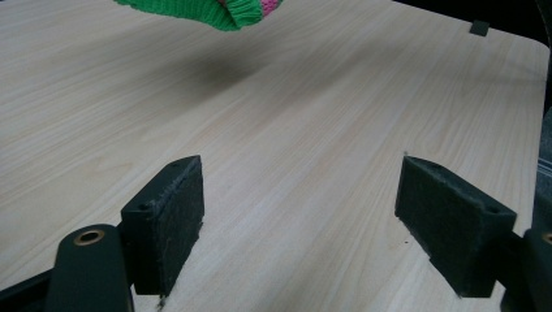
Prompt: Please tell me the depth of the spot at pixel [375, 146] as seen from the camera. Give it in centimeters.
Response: 22.1 cm

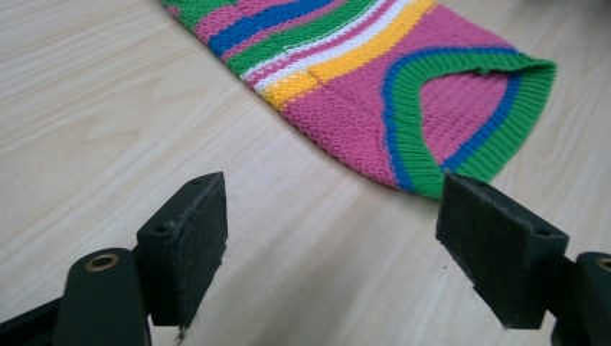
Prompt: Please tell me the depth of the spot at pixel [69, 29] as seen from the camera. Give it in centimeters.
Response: 17.8 cm

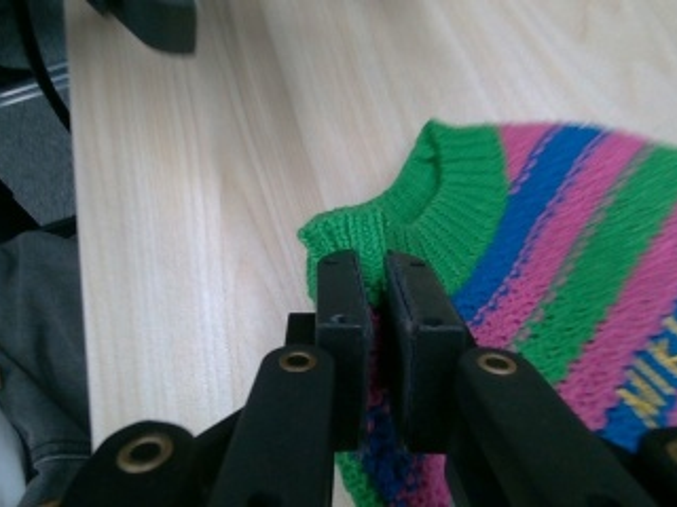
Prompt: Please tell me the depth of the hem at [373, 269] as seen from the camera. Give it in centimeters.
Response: 11.2 cm

